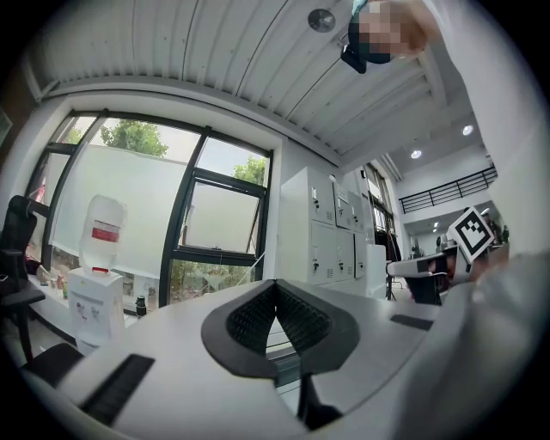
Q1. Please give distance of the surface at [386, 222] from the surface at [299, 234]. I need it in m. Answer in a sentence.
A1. A straight line from the surface at [386, 222] to the surface at [299, 234] would be 5.139 meters long.

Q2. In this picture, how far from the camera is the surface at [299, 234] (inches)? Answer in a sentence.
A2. The surface at [299, 234] has a depth from the camera of 37.1 inches.

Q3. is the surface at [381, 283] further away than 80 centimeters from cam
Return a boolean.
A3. true

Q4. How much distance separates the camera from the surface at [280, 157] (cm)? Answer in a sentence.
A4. Looking through the camera, the surface at [280, 157] is about 155.2 centimeters away.

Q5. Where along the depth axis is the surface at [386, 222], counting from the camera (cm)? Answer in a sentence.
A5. From where the picture was taken, the surface at [386, 222] is about 405.6 centimeters away.

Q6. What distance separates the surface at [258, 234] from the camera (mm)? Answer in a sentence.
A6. The depth of the surface at [258, 234] is 1436 millimeters.

